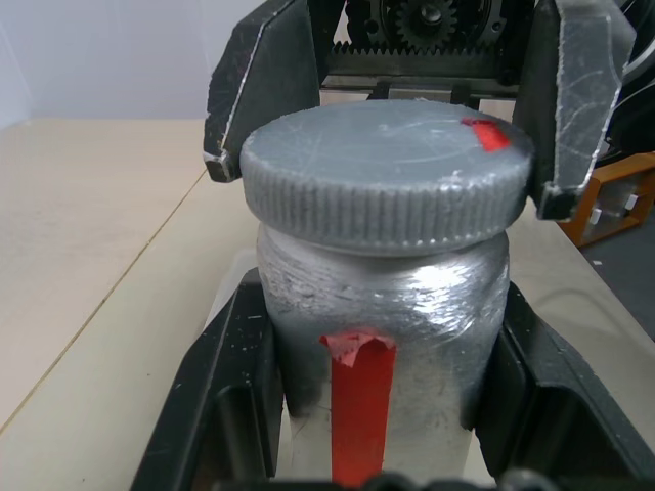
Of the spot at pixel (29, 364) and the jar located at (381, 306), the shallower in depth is the jar located at (381, 306).
